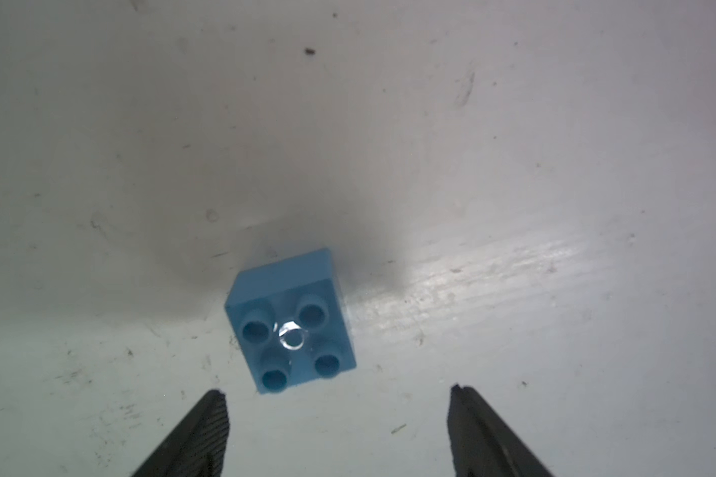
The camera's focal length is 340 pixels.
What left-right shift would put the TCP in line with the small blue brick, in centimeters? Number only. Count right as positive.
-1.7

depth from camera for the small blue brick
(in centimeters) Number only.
9.5

